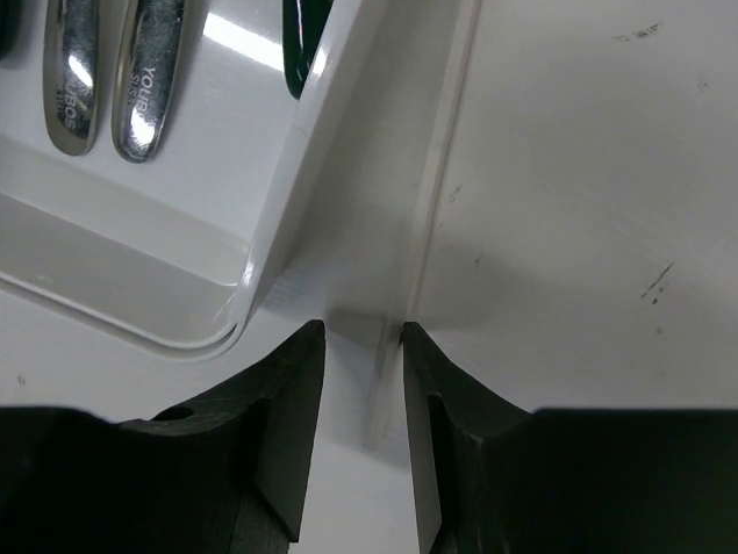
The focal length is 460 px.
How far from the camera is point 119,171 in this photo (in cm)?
13.7

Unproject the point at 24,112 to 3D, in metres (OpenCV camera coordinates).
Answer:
(-0.099, -0.048, 0.132)

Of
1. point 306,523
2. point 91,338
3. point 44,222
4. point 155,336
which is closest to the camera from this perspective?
point 155,336

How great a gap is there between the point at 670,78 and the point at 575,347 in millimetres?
84

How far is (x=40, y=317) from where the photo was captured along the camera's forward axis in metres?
0.166

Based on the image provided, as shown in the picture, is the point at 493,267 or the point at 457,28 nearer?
the point at 457,28

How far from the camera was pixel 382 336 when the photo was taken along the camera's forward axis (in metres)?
0.155

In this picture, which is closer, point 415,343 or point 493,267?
point 415,343

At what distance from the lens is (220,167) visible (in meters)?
0.134

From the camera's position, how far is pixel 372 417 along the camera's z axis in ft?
0.553

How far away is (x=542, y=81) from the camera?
0.122 metres

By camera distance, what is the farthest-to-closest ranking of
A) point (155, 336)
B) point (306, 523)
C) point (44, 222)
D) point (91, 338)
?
point (306, 523) → point (91, 338) → point (44, 222) → point (155, 336)

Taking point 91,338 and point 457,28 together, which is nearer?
point 457,28

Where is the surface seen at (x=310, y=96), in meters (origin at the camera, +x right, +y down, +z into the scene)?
(-0.011, -0.036, 0.090)

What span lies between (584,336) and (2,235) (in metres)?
0.176

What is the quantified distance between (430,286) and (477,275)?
0.050 feet

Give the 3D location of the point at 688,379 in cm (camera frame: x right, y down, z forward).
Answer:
(10.8, 3.5, 15.0)

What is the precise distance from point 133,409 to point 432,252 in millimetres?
131

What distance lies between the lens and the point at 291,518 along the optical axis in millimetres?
98

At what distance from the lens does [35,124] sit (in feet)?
0.438

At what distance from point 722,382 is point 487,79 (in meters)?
0.128

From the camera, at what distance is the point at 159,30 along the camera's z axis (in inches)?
4.64

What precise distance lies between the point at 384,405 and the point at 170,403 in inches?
3.22
